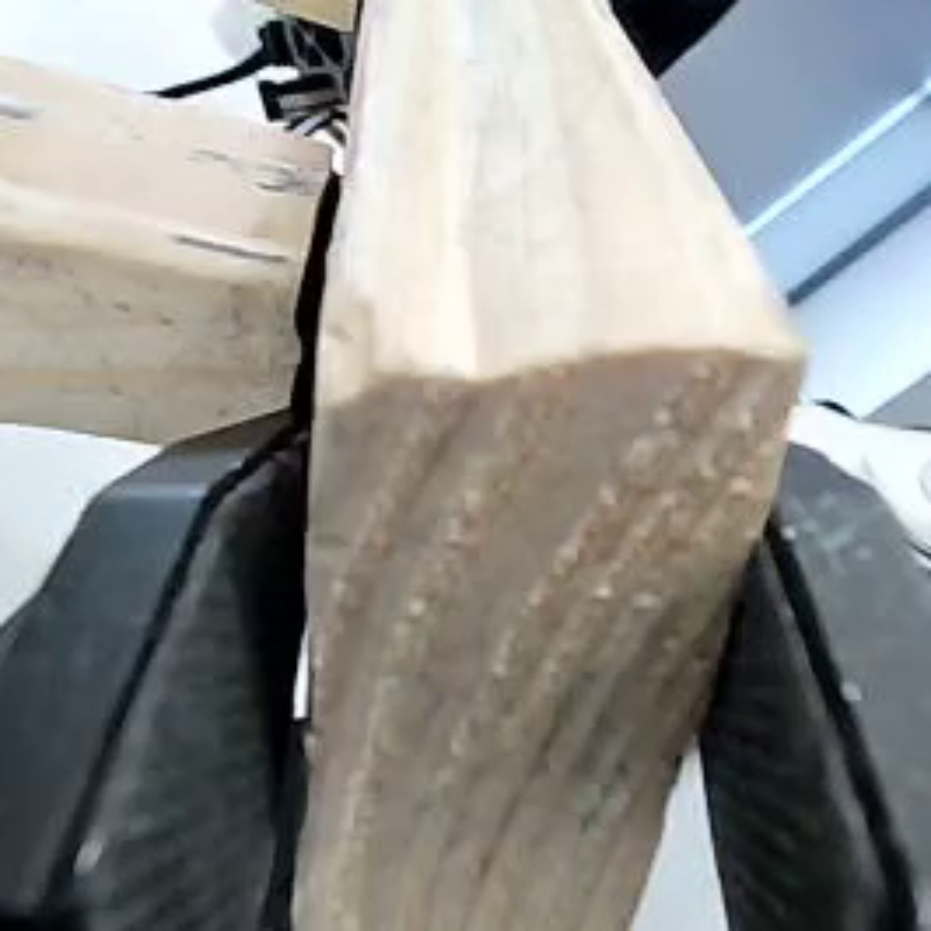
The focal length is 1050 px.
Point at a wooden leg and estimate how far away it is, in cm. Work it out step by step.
Pixel: (558, 344)
Opposite edges: (313, 491), (760, 521)
Size in pixels = √((760 - 313)² + (521 - 491)²) = 448 px
Actual size ≈ 2.9 cm
Distance from the camera = focal length × actual size / size in pixels = 1050 × 2.9 / 448 = 6.8 cm
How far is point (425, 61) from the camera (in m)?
0.097
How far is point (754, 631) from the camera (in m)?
0.069
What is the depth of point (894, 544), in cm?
7.0
